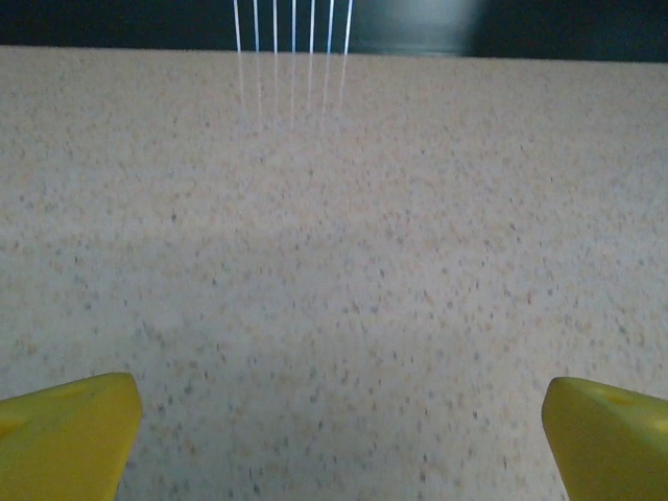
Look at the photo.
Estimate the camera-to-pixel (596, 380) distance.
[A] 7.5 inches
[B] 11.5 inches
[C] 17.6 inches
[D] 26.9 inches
A
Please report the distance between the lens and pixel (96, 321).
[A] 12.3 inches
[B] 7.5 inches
B
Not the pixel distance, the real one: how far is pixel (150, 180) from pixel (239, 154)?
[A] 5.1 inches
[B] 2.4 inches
B
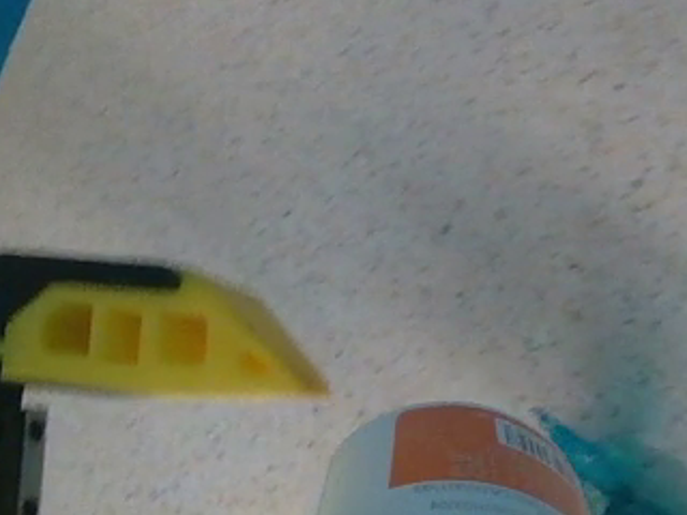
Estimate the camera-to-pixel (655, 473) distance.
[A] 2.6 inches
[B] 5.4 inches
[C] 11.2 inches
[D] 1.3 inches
C
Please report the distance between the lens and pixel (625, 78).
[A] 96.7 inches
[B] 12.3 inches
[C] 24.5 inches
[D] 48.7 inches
B
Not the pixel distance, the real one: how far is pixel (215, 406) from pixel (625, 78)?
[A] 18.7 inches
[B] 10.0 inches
B
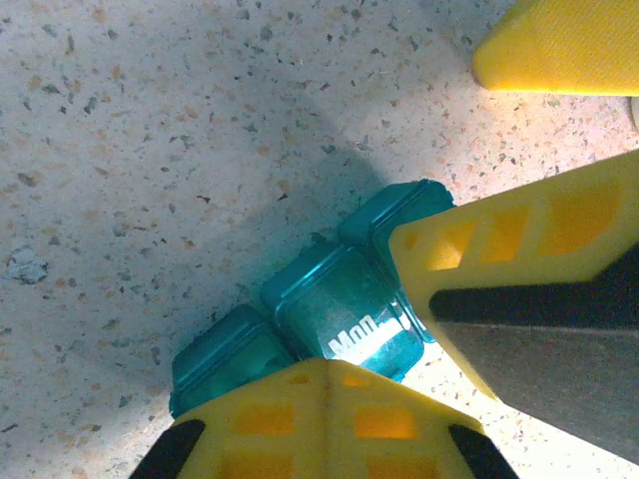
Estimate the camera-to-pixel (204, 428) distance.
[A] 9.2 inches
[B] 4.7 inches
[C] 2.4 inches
C
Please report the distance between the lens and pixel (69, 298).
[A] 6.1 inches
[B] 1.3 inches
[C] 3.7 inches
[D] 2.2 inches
C
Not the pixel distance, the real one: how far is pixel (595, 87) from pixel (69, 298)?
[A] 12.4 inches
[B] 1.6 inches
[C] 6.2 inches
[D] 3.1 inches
C
